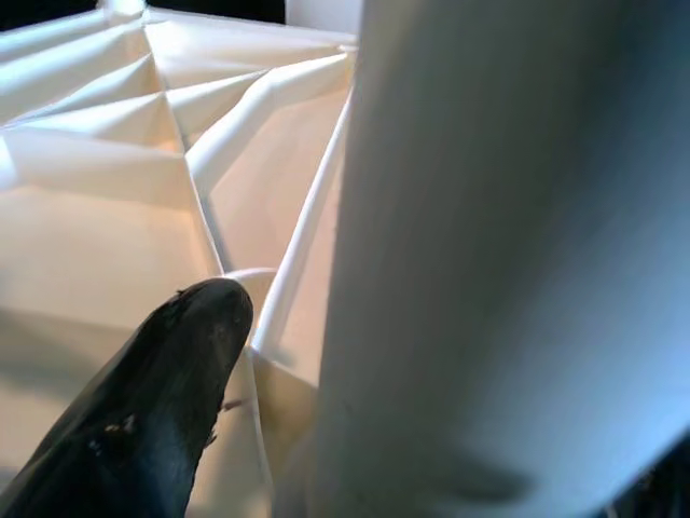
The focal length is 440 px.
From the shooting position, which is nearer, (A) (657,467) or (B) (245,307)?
(A) (657,467)

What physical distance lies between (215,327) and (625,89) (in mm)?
73

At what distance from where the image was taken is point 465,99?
67 mm

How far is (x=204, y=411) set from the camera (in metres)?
0.071

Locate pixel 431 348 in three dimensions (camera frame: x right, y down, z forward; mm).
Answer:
(13, 15, 66)

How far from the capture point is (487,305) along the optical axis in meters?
0.060

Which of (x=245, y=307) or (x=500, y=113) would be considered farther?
(x=245, y=307)

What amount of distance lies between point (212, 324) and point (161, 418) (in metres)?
0.021

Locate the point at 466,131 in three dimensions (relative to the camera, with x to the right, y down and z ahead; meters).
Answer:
(0.019, -0.019, 0.067)

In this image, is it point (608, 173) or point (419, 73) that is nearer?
point (608, 173)

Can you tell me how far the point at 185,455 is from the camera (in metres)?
0.064

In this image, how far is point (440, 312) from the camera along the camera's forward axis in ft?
0.209

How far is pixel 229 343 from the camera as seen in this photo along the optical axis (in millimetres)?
85

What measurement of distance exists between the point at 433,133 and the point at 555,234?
0.029 metres

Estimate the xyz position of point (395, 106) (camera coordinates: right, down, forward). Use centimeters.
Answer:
(1.0, -2.8, 8.2)

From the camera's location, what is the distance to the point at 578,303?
5.6 cm

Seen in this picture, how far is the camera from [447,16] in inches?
2.81

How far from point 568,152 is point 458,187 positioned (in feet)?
0.053

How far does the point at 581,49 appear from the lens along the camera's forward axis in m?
0.055

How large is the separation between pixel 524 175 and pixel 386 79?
0.038 meters
